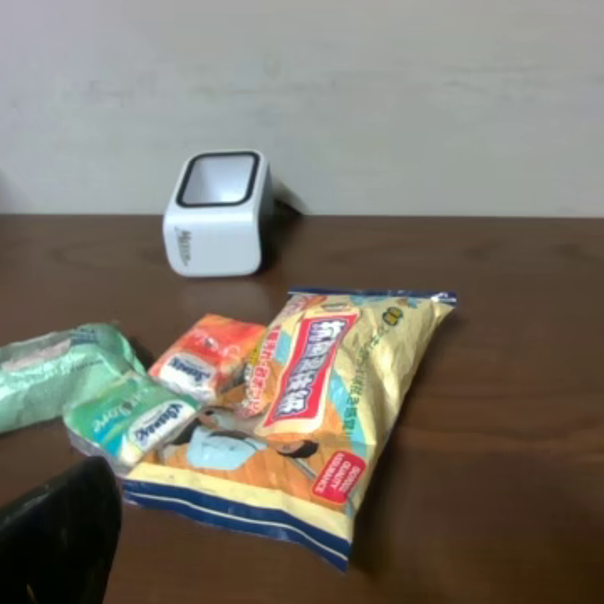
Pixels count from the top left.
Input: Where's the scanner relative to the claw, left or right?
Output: left
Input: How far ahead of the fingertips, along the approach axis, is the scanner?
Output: 402 mm
